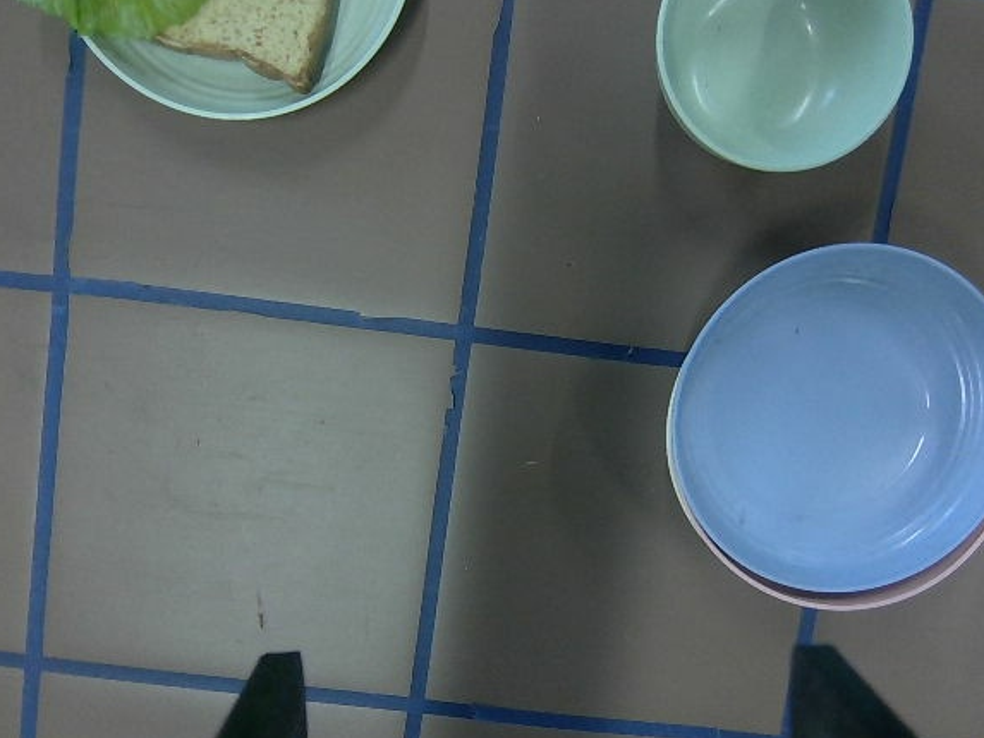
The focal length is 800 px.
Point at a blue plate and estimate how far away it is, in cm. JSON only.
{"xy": [844, 424], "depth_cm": 48.7}
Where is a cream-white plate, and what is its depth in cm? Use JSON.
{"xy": [206, 86], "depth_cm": 45.7}
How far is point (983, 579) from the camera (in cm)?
52.0
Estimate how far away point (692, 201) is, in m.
0.478
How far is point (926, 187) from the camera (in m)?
0.479
